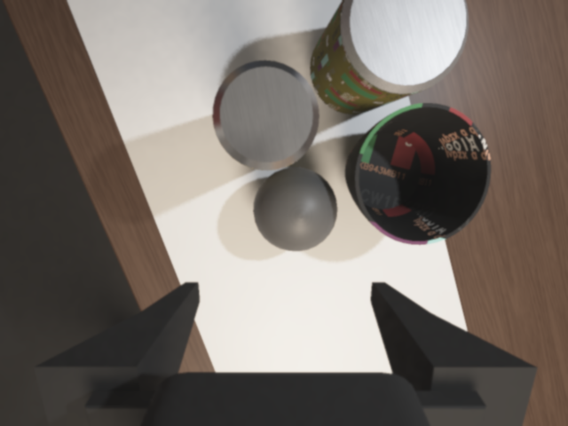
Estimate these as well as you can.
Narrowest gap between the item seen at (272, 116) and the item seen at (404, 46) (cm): 3.2 cm
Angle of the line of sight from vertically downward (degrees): 10 deg
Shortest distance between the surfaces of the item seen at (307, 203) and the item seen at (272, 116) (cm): 0.7 cm
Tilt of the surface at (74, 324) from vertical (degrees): 90 deg
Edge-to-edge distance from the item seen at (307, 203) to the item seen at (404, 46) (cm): 5.5 cm
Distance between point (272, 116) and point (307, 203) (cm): 9.0 cm
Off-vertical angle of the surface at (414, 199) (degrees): 14 deg
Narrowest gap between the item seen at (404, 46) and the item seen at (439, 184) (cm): 0.6 cm
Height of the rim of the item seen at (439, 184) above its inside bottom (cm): 7.2 cm
